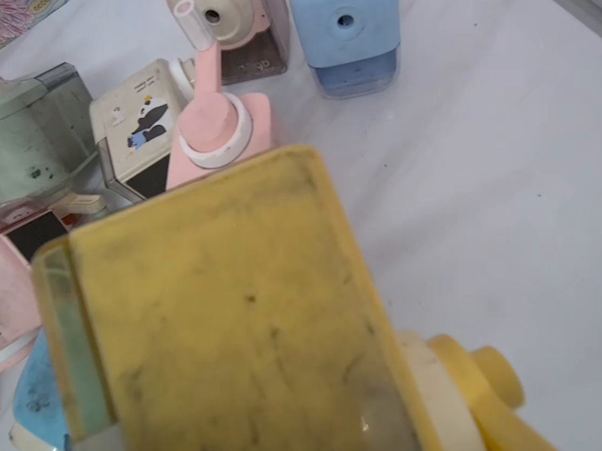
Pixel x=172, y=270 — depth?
Around 6.8 cm.
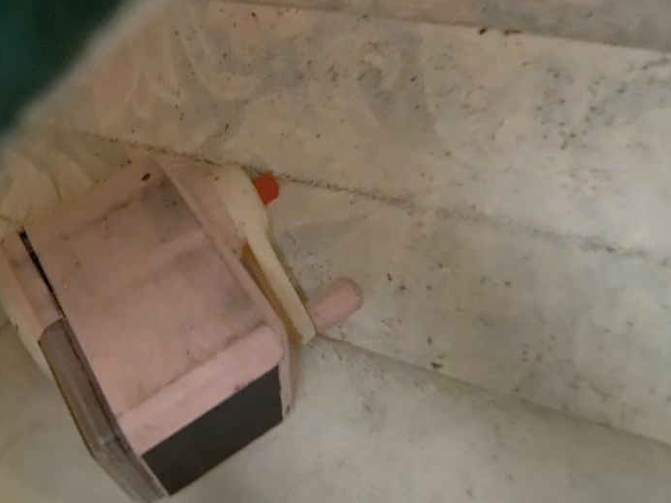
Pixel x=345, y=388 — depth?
Around 22.4 cm.
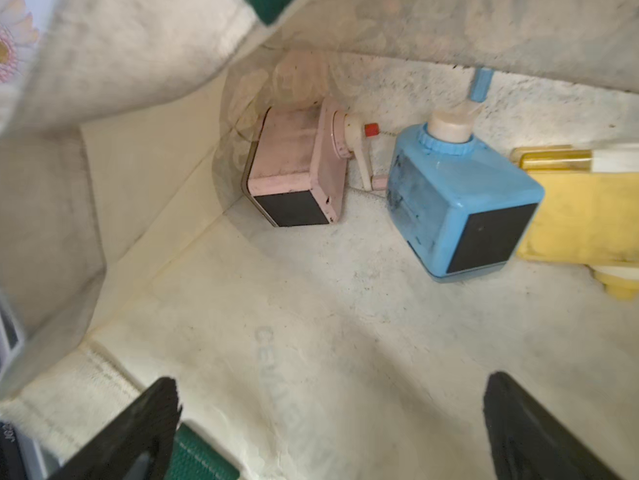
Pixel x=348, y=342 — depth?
Around 21.3 cm.
